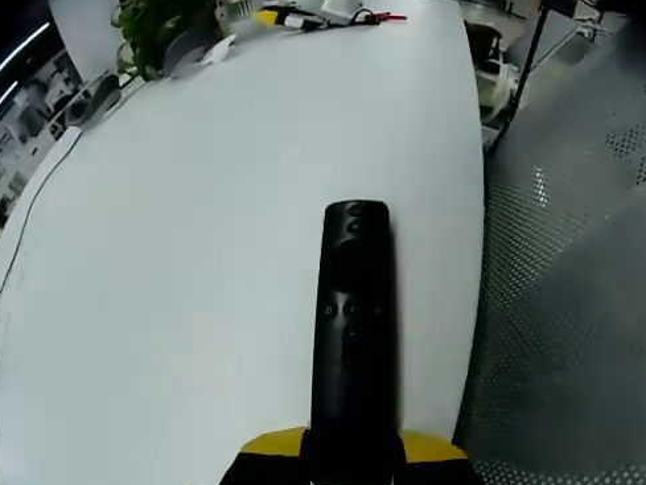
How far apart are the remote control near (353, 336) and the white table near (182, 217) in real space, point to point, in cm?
16.0 cm
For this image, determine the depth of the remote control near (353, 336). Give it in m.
0.106 m
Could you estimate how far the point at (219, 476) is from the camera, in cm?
10.2 cm
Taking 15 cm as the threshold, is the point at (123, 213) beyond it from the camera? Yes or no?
yes
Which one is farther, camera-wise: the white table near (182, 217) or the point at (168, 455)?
the white table near (182, 217)
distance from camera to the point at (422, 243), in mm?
154 mm
